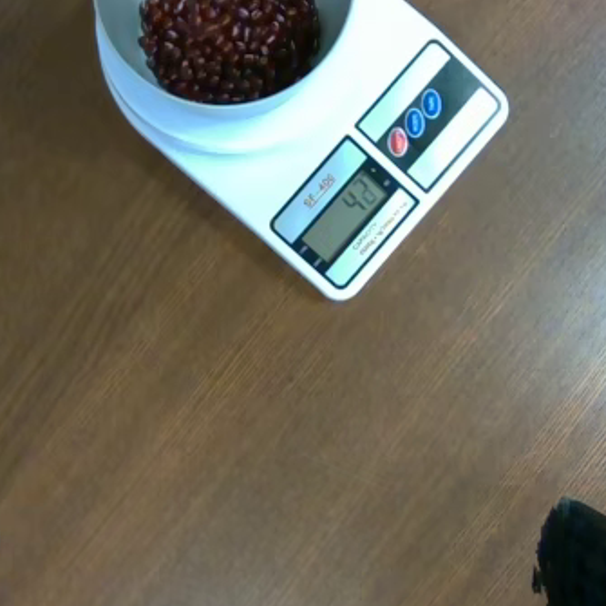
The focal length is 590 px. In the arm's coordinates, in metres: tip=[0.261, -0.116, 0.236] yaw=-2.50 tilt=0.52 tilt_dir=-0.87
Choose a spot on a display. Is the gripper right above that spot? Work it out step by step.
Display: at (350, 208)
Spot straight below the gripper: (289, 404)
Offset right in the picture ≈ 0.033 m
Offset up in the picture ≈ 0.110 m
Picture right, in the arm's axes = (cos(yaw), sin(yaw)) = (cos(-2.50), sin(-2.50)) = (-0.801, -0.598)
Picture up, in the arm's axes = (-sin(yaw), cos(yaw)) = (0.598, -0.801)
Move = offset right × picture right + offset up × picture up = 0.033 × (-0.801, -0.598) + 0.110 × (0.598, -0.801) = (0.039, -0.108) m
New position = tip + move = (0.261, -0.116) + (0.039, -0.108) = (0.300, -0.224) m
Length of the move = √(0.039² + (-0.108)²) = 0.115 m
Lined up (within 0.02 m)? 0.115 ≥ 0.02, so no
